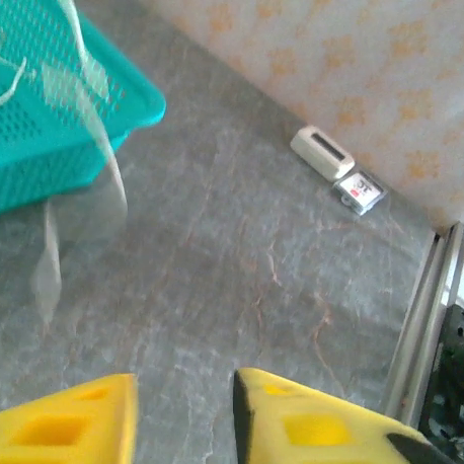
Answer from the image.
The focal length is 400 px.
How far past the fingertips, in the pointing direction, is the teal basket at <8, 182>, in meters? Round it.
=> Looks like 0.21 m.
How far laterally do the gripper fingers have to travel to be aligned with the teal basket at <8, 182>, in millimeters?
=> 127 mm left.
